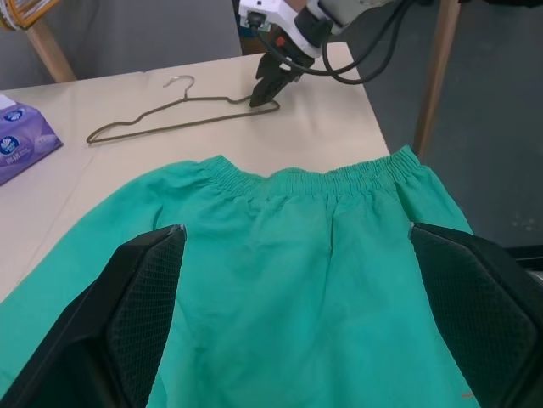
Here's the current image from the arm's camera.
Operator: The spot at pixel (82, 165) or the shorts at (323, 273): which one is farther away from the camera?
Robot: the spot at pixel (82, 165)
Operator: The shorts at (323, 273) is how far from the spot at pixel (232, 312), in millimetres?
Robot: approximately 75 mm
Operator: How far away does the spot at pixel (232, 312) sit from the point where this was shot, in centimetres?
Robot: approximately 25.1 cm
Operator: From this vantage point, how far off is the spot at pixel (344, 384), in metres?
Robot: approximately 0.200 m
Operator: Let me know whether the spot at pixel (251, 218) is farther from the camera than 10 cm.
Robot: yes
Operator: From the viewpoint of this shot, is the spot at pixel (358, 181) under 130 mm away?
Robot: no
